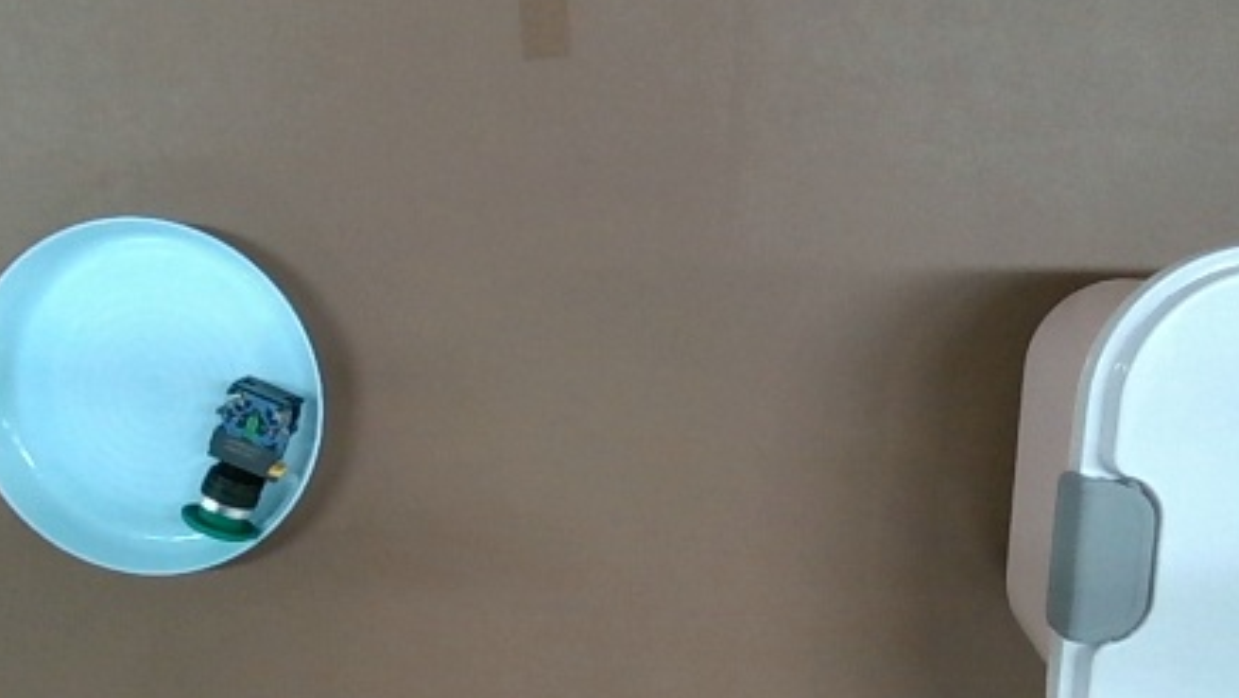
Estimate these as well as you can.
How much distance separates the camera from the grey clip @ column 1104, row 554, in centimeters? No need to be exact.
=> Approx. 42 cm
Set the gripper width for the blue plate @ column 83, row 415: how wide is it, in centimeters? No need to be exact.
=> Approx. 19 cm
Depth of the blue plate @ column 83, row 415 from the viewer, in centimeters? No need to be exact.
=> Approx. 58 cm
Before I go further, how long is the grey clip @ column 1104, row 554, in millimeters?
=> Approx. 66 mm
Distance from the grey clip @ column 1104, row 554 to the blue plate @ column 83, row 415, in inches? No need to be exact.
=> Approx. 19 in
